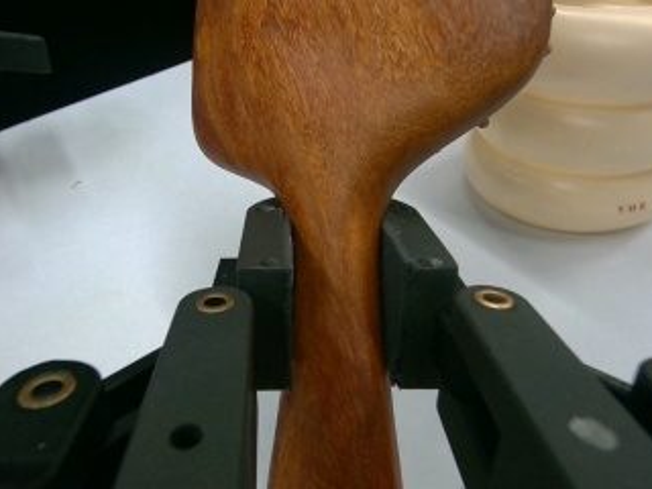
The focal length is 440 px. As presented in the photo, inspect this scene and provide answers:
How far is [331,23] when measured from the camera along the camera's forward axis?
0.260ft

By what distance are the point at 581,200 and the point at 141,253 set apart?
0.730ft

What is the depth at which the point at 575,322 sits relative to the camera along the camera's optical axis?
18.6 centimetres

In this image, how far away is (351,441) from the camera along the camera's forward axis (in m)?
0.075

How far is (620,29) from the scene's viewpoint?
157mm

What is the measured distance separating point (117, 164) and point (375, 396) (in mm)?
306

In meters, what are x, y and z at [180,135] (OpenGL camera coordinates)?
(-0.116, 0.086, -0.343)

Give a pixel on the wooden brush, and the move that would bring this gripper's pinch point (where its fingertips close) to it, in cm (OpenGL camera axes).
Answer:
(355, 123), offset (0.4, 2.8, 3.3)

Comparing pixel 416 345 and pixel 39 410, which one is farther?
pixel 416 345

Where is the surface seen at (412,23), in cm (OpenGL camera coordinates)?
(1.5, 3.9, -7.8)

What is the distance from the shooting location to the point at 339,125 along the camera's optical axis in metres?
0.080

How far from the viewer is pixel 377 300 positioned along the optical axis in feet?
0.285

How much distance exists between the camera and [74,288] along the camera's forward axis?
0.231 metres

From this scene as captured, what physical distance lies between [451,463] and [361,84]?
13.0 cm

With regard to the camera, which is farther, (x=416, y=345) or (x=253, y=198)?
(x=253, y=198)

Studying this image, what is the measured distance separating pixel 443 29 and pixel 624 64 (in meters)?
0.120

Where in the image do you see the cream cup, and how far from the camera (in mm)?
(600,123), 179 mm

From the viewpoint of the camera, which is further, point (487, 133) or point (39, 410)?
point (487, 133)

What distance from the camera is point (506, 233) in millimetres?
228
